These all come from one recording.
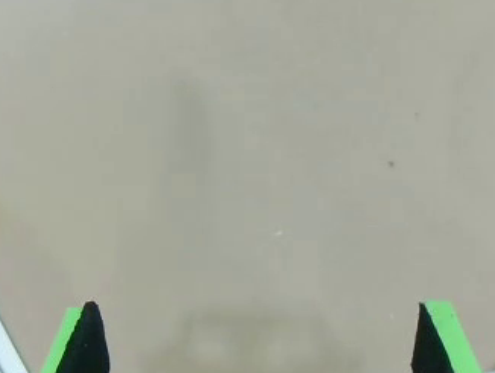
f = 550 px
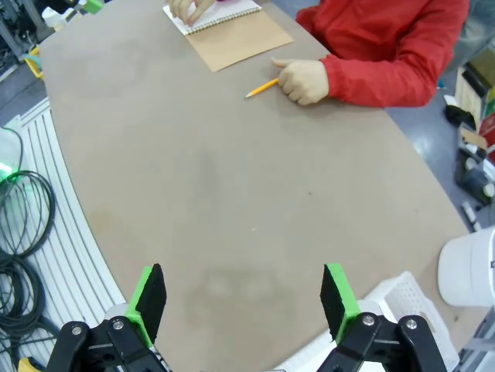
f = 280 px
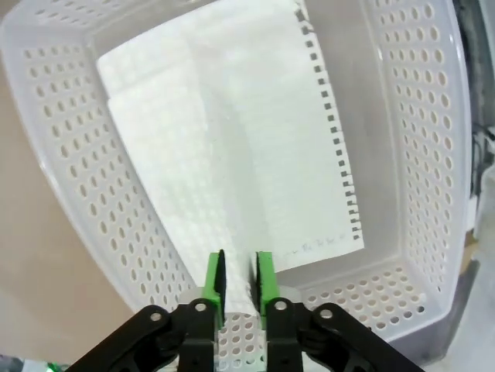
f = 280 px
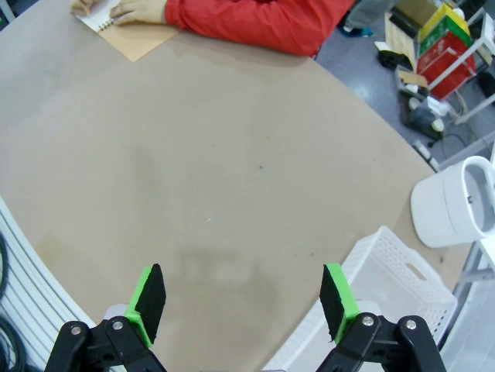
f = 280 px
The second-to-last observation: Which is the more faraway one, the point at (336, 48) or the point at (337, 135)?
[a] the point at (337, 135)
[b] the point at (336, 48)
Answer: a
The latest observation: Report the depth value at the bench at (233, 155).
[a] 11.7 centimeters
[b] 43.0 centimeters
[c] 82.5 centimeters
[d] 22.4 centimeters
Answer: b
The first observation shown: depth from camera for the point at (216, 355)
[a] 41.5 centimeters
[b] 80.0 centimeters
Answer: a
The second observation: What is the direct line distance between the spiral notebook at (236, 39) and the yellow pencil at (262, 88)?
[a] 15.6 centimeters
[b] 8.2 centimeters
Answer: a
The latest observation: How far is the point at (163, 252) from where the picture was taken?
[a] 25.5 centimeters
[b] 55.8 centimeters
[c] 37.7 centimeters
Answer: c
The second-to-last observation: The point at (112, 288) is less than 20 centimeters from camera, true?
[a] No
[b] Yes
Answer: a
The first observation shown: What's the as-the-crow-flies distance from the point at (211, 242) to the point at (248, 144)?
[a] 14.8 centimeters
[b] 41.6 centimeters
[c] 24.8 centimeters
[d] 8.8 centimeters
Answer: d
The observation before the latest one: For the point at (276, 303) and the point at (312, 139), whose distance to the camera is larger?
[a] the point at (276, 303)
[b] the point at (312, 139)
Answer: b
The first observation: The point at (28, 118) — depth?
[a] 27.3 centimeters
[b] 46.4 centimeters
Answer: b
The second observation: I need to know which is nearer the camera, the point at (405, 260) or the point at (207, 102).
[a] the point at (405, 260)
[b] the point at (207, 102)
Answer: a
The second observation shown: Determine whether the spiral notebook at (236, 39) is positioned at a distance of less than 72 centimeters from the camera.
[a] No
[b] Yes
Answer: b
